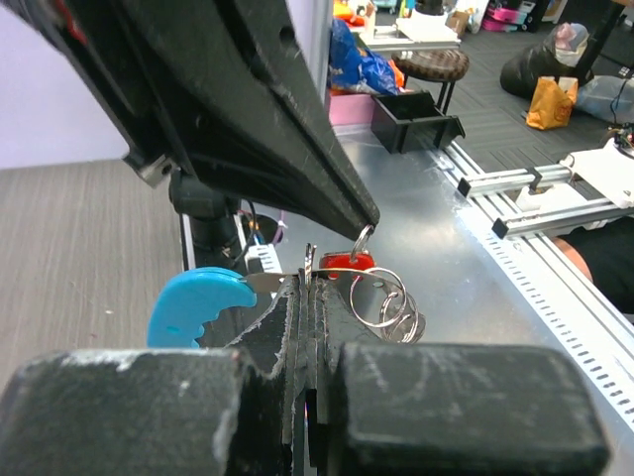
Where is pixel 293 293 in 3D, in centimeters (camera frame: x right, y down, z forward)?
(-0.7, 1.6, 12.0)

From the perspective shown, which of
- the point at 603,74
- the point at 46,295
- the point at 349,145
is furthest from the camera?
the point at 603,74

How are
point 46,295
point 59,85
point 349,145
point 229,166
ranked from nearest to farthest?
point 229,166
point 46,295
point 59,85
point 349,145

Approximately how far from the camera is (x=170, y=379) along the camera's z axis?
0.033 meters

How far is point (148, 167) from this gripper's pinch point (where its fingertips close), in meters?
0.086

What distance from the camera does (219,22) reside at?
112 millimetres

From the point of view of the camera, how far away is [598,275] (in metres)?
0.698

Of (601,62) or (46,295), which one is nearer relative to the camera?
(46,295)

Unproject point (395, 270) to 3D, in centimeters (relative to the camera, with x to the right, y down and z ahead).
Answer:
(11.7, 4.5, 58.6)

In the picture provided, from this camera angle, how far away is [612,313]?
1.847 ft

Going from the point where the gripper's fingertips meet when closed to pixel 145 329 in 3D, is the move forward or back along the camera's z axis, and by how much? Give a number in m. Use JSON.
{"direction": "forward", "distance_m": 0.336}

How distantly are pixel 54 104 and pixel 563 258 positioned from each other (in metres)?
0.893

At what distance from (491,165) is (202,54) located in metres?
2.418

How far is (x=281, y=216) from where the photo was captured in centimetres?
64.6

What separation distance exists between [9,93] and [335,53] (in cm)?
55.7

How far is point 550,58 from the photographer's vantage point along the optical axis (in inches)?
102.19

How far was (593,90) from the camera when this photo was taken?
2681 millimetres

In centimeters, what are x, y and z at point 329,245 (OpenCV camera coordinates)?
(1.8, 0.9, 61.3)

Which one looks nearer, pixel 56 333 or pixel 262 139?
pixel 262 139

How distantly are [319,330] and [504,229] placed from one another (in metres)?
0.633

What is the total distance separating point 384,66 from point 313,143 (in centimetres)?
75.3

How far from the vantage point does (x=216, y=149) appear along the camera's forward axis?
15.6 centimetres

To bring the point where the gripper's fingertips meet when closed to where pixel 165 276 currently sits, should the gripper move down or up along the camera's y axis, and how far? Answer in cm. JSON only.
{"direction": "down", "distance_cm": 3.3}

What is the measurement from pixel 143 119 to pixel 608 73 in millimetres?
3738

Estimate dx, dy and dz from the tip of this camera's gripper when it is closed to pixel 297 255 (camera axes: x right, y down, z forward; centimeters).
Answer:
(-2.7, 0.5, 44.3)

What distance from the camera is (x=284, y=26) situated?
0.421 ft
